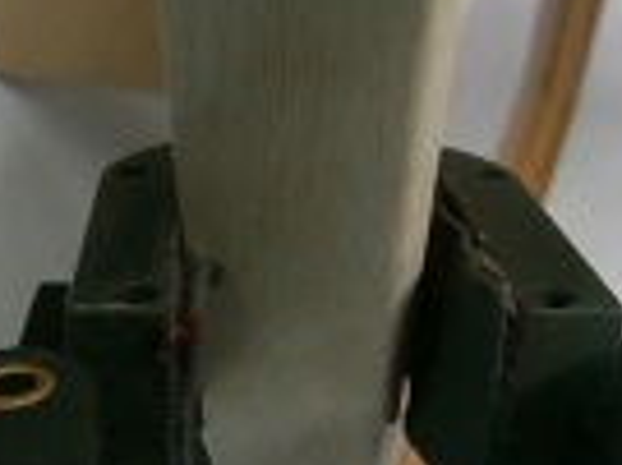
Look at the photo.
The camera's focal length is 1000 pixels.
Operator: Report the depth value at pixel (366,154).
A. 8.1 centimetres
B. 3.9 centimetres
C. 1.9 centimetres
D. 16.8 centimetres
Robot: A
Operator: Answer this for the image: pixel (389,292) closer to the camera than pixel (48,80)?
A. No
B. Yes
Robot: B
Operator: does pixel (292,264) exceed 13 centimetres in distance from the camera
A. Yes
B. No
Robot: B
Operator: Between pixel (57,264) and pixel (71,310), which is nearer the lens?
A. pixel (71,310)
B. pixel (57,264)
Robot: A
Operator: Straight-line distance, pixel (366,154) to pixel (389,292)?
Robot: 1.4 centimetres
